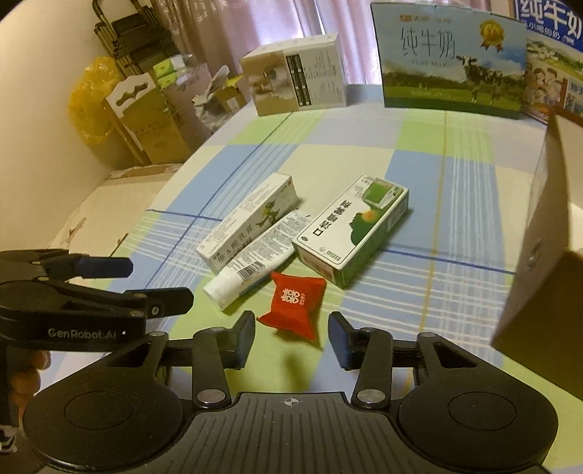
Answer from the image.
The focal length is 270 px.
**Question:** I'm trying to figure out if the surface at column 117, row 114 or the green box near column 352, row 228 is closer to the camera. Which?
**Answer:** The green box near column 352, row 228.

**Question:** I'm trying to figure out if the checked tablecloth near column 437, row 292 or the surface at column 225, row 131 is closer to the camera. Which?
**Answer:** The checked tablecloth near column 437, row 292.

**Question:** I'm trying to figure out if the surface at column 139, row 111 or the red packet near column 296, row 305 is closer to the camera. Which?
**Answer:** The red packet near column 296, row 305.

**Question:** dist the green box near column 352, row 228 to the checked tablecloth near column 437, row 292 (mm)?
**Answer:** 94 millimeters.

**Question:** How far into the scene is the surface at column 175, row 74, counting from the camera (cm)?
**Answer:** 105.3 centimeters.

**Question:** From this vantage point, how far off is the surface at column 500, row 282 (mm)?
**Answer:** 192 millimeters.

